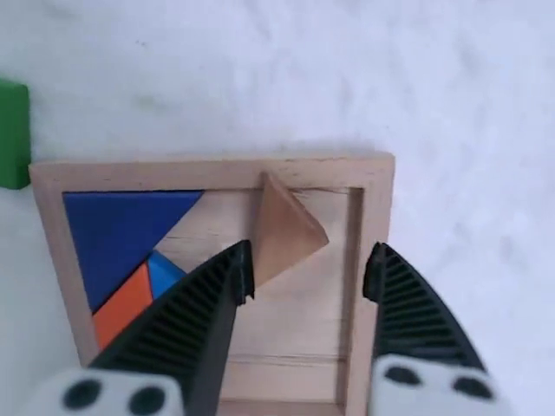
point (69, 360) depth value (cm):
16.8
point (484, 403) range from camera (cm):
7.1
distance camera to the dark blue triangle at (122, 226) (cm):
13.4
